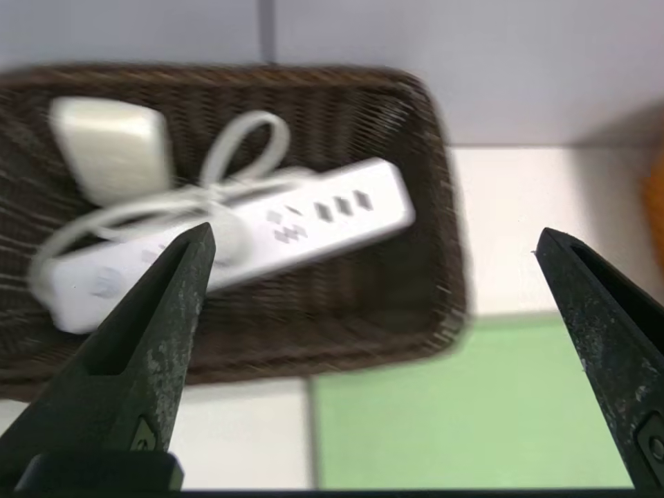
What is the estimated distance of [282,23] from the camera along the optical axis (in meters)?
0.270

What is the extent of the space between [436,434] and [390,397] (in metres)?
0.044

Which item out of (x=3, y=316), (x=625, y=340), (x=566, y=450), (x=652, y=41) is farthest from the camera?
(x=566, y=450)

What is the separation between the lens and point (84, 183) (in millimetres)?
312

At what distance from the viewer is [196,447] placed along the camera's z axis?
32.1cm

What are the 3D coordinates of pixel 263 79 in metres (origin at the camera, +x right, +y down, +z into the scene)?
(-0.045, -0.110, 0.292)

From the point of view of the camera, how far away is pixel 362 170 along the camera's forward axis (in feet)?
1.011

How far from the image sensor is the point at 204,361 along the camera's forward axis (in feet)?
0.798

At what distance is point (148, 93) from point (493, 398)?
0.336 meters

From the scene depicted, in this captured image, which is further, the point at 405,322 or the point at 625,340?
the point at 405,322

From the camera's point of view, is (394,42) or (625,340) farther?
(394,42)

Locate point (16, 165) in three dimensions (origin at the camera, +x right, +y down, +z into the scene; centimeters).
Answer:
(-20.7, -5.5, 29.5)

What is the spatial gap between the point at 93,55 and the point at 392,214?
8.47 inches

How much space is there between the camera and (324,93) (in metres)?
0.310

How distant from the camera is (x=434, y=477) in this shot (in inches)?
12.88

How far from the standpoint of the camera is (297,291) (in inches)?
13.94

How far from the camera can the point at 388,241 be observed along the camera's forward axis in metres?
0.353

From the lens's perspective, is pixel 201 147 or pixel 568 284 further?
pixel 201 147

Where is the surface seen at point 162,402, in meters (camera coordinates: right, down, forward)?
(-0.032, 0.029, 0.085)

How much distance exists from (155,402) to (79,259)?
235 mm

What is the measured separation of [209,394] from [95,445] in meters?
0.288

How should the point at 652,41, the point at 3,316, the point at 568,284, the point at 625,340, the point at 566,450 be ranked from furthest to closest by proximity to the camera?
1. the point at 566,450
2. the point at 652,41
3. the point at 3,316
4. the point at 568,284
5. the point at 625,340

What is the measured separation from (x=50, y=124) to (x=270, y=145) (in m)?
0.148
